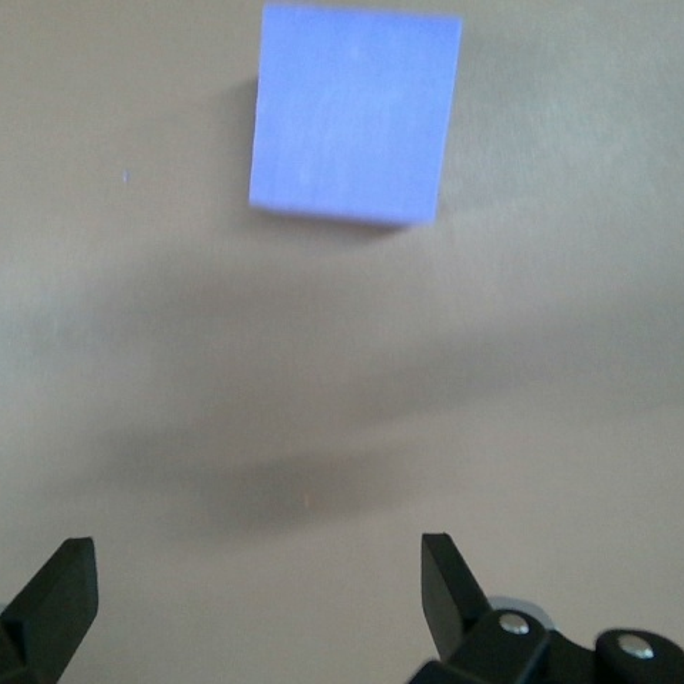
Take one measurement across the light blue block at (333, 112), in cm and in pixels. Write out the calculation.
Physical span ≈ 6.2 cm
Endpoints: (256, 106), (448, 123)
Span in pixels = √((448 - 256)² + (123 - 106)²) = 193 px
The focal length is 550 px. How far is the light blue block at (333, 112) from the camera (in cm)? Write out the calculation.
Depth = focal length × physical span / span in pixels = 550 × 6.2 / 193 = 17.7 cm
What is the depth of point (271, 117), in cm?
18.0
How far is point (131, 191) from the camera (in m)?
0.243
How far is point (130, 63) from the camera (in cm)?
23.3
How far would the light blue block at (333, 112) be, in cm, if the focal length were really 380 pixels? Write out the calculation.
Depth = focal length × physical span / span in pixels = 380 × 6.2 / 193 = 12.2 cm
